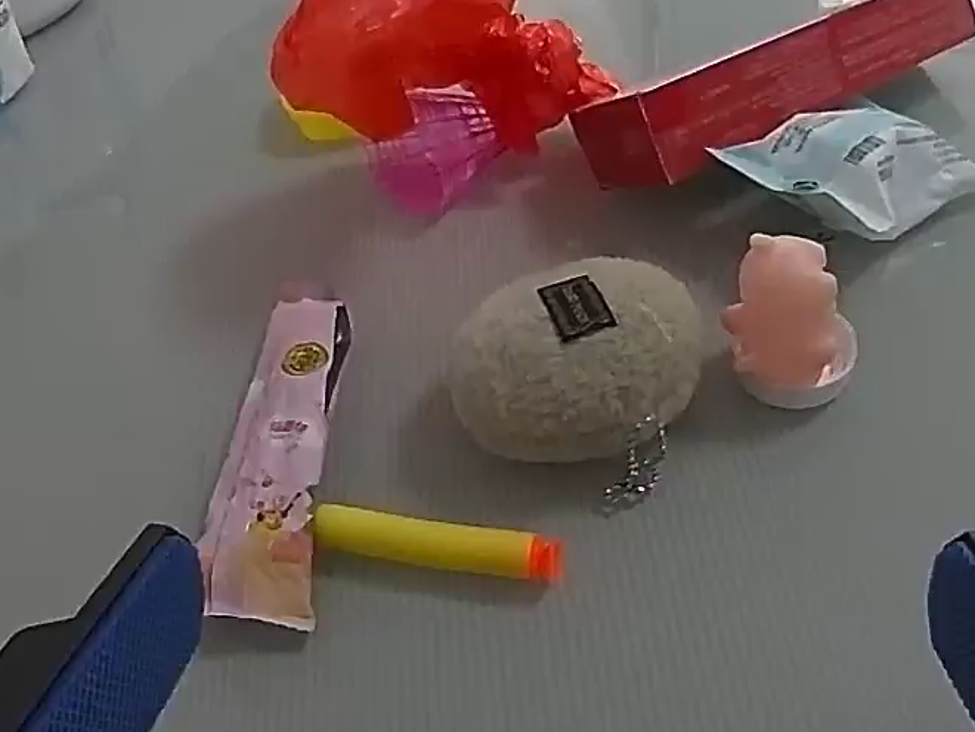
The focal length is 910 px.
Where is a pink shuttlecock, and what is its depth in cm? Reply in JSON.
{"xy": [443, 158], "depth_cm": 35.8}
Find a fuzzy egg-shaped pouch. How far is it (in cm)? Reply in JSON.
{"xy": [576, 358], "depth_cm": 24.7}
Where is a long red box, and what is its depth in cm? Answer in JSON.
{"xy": [776, 99], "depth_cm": 34.8}
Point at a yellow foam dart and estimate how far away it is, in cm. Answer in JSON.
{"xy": [421, 536], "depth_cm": 24.1}
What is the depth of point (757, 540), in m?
0.245
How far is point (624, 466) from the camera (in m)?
0.270
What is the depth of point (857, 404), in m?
0.279
